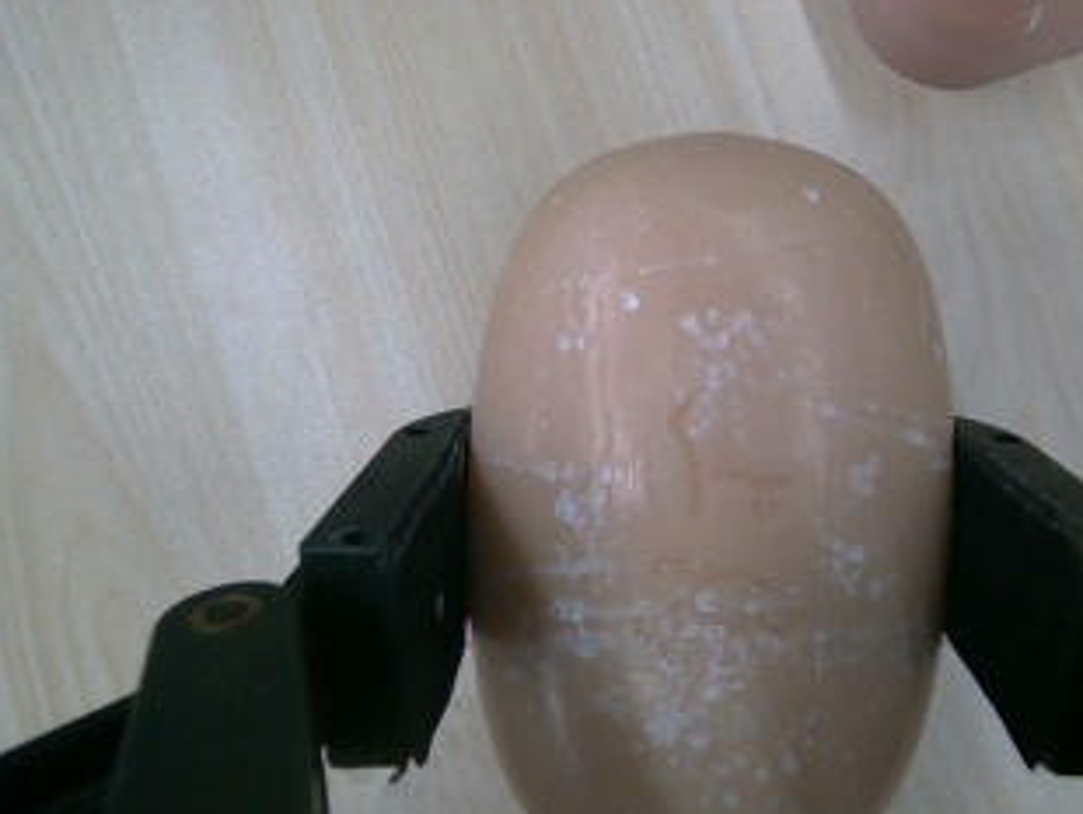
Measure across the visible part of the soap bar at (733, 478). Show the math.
Physical span: about 4.8 cm
Endpoints: (469, 478), (948, 478)
Span in the image = 948 - 469 = 479 px
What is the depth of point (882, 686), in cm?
7.2
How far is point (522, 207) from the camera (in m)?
0.155
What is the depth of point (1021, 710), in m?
0.070
